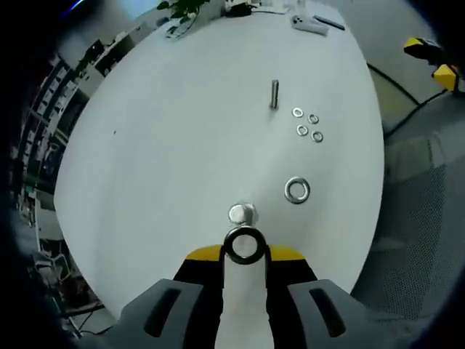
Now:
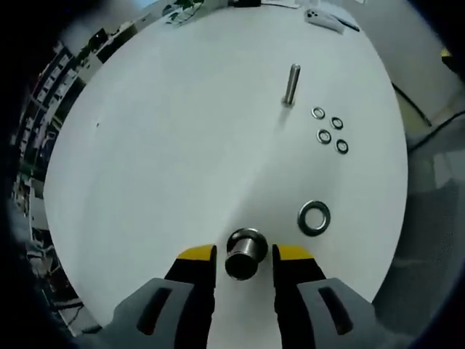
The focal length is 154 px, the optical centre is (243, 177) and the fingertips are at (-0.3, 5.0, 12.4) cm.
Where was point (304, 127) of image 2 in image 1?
[287, 125]
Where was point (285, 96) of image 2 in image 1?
[271, 102]
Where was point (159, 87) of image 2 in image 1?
[166, 97]
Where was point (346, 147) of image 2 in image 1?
[321, 137]
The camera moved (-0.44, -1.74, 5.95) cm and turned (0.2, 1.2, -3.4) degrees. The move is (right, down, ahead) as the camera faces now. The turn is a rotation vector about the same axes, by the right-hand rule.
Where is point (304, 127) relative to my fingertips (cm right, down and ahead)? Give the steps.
Same point in image 1: (287, 125)
Lens distortion: too large to triangulate
Depth ≈ 16.4 cm
Right of the camera ≈ 7.2 cm
Down from the camera ≈ -5.9 cm
Offset = (right, down, depth) - fingertips = (7.2, -5.9, 16.4) - (-0.3, 5.0, 12.4) = (7.5, -10.9, 4.0) cm
Would closing now pinch that exact spot? no
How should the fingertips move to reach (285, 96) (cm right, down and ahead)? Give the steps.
Same point in image 1: (271, 102)
Lens distortion: too large to triangulate
Depth ≈ 16.2 cm
Right of the camera ≈ 5.1 cm
Down from the camera ≈ -9.8 cm
Offset = (right, down, depth) - fingertips = (5.1, -9.8, 16.2) - (-0.3, 5.0, 12.4) = (5.4, -14.8, 3.8) cm
Would closing now pinch that exact spot? no
